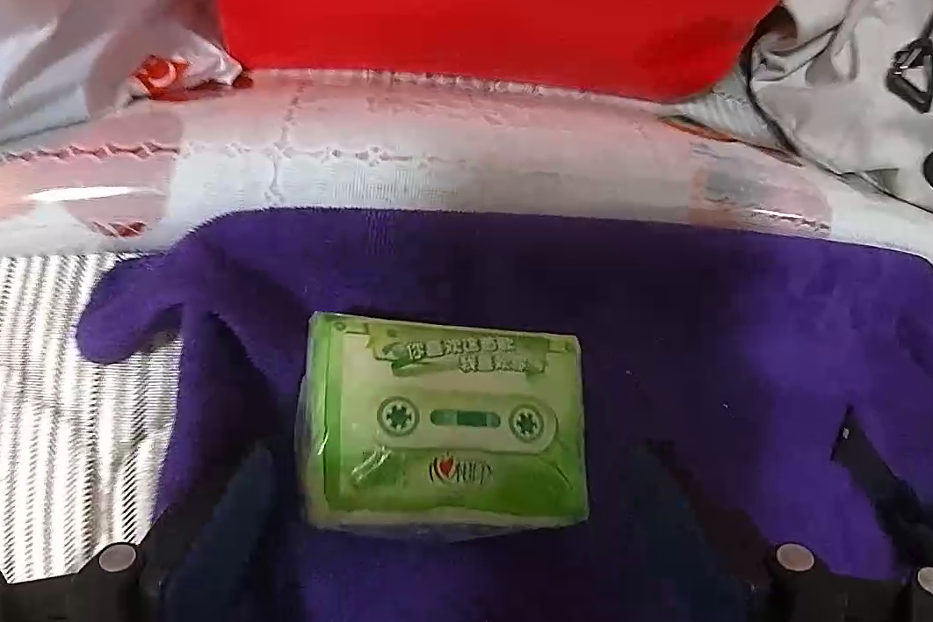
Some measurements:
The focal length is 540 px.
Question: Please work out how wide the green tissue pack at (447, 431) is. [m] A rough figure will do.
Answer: 0.07 meters

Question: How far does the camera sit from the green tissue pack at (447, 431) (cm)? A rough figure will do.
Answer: 13 centimeters

